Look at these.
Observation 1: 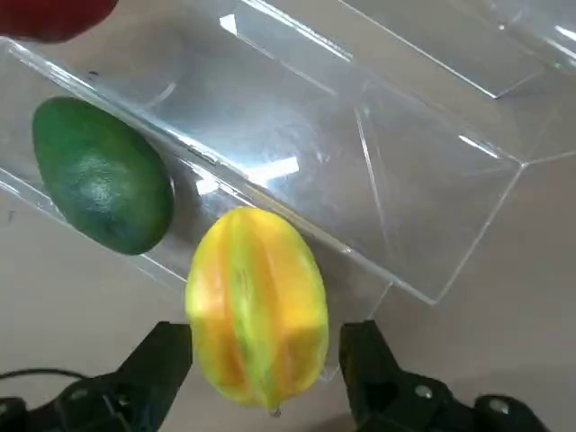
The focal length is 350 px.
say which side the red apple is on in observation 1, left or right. left
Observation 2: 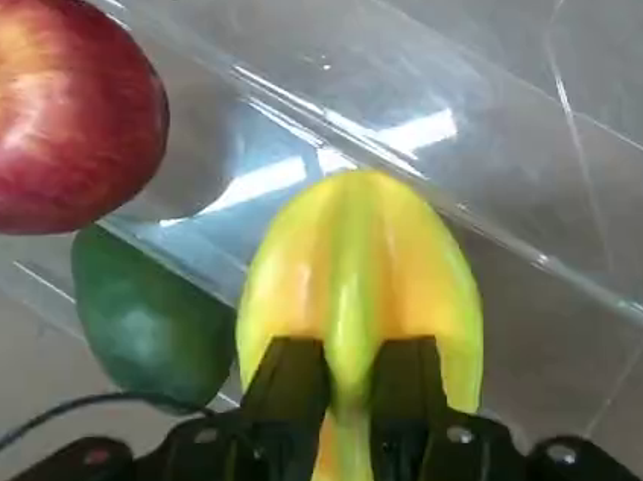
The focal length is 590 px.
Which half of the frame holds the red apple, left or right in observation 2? left
